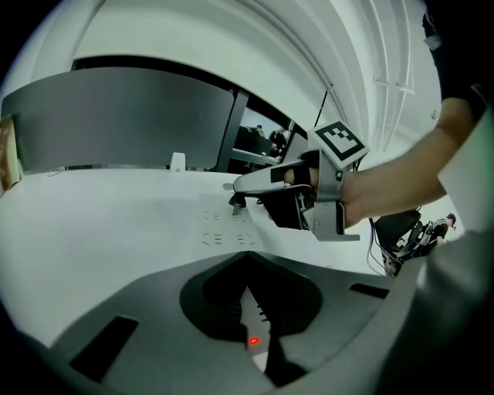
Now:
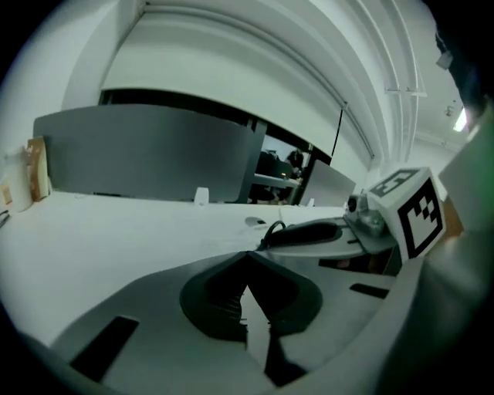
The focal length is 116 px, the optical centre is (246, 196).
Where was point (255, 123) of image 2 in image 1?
[237, 92]
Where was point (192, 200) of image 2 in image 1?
[168, 167]
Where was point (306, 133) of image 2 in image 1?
[289, 110]
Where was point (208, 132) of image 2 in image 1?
[186, 94]
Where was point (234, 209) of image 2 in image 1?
[212, 177]
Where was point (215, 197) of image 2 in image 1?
[192, 162]
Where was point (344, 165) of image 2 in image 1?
hidden
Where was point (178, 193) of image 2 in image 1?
[153, 159]
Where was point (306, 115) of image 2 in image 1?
[289, 91]
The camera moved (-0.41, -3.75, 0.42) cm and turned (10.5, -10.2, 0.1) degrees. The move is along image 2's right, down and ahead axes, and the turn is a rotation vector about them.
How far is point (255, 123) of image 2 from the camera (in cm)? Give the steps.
Same point in image 1: (237, 92)
Lens distortion: too large to triangulate
Depth ≈ 61.2 cm
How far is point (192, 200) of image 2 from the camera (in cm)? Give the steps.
Same point in image 1: (168, 167)
Lens distortion: too large to triangulate
Depth ≈ 33.7 cm
